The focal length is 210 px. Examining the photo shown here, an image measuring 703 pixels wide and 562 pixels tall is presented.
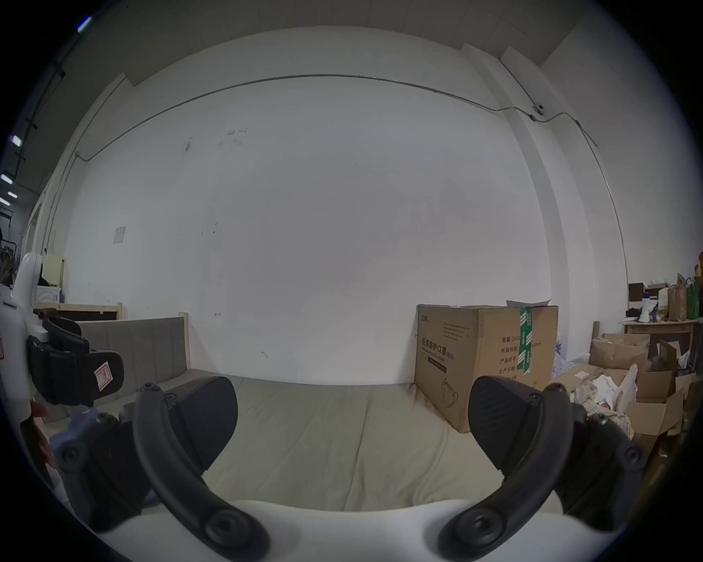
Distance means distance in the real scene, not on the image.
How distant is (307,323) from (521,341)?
42.96 inches

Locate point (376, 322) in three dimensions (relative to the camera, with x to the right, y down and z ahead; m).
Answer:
(0.151, 0.244, 1.223)

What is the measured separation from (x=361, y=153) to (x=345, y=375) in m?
1.505

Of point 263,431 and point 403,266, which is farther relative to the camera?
point 403,266

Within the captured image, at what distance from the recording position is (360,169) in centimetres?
131.2

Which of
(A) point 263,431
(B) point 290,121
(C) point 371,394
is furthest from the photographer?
(B) point 290,121

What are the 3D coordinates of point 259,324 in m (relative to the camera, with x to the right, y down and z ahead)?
(-0.557, 0.261, 1.167)

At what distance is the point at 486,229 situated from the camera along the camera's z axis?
132.6 cm

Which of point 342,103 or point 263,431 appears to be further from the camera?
point 342,103

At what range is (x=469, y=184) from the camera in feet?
4.439

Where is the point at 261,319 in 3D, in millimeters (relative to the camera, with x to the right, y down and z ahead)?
(-540, 229, 1171)

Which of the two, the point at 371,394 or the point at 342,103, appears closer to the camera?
the point at 371,394

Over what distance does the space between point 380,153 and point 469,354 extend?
1400 mm

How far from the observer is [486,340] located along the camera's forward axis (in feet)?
2.038

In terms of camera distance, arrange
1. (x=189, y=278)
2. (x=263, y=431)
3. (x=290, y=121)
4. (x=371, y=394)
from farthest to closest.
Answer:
(x=290, y=121)
(x=189, y=278)
(x=371, y=394)
(x=263, y=431)

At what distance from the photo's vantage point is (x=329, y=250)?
4.080ft

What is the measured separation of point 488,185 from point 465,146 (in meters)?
0.405

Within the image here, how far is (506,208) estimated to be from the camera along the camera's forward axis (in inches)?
53.40

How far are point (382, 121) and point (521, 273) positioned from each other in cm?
167.7

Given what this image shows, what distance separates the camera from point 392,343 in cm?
121.6

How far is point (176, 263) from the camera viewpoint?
45.35 inches

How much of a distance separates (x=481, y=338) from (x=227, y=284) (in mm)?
1375

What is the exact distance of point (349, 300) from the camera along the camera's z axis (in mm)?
1223
